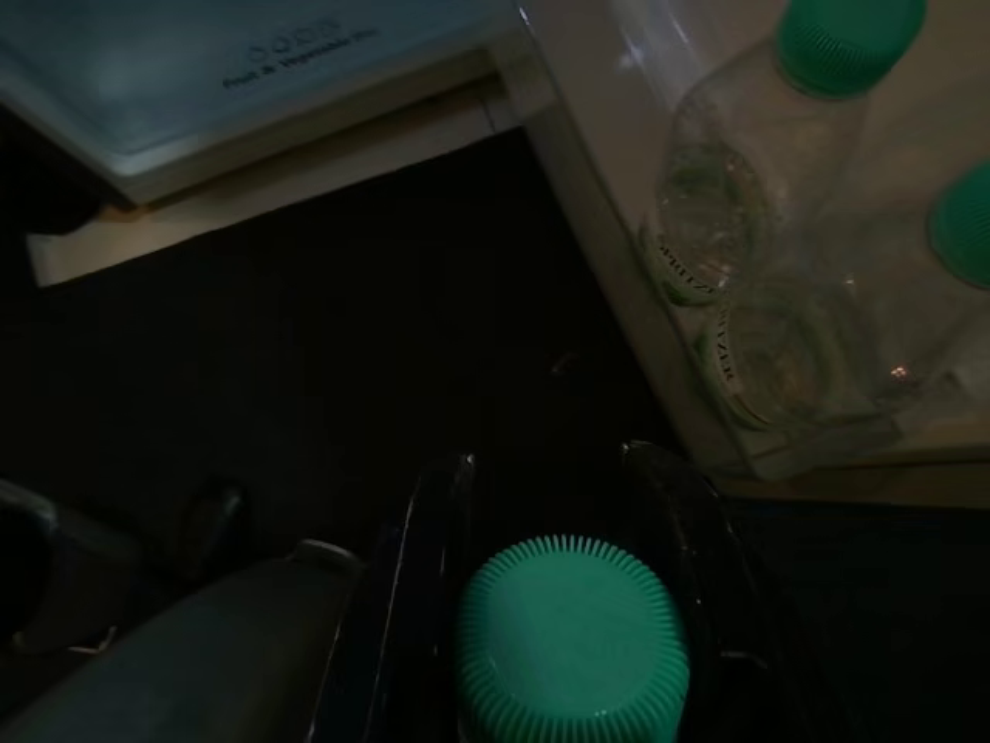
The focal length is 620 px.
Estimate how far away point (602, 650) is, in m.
0.067
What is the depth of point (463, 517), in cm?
8.8
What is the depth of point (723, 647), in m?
0.065
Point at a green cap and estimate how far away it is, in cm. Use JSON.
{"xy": [573, 638], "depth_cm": 6.8}
